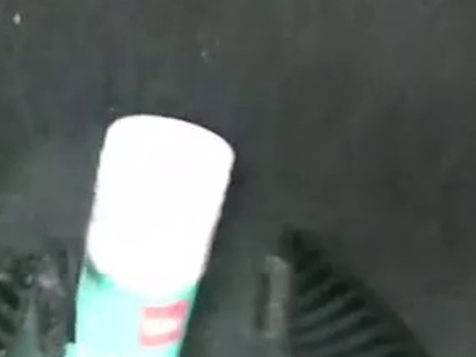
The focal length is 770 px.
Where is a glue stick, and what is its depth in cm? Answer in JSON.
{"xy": [165, 169], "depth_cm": 11.7}
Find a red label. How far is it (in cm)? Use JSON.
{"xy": [162, 322], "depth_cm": 12.6}
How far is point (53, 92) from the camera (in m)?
0.132
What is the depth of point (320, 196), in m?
0.139
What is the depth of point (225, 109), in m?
0.133
